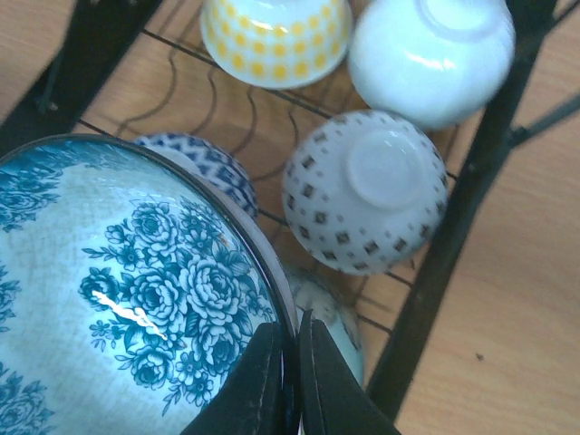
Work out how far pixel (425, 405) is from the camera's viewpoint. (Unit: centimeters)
25.5cm
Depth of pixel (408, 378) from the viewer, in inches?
7.6in
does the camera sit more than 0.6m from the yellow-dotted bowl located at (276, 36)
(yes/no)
no
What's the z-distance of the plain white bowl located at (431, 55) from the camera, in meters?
0.218m
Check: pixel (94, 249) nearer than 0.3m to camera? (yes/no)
yes
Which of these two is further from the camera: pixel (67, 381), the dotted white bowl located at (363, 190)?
the dotted white bowl located at (363, 190)
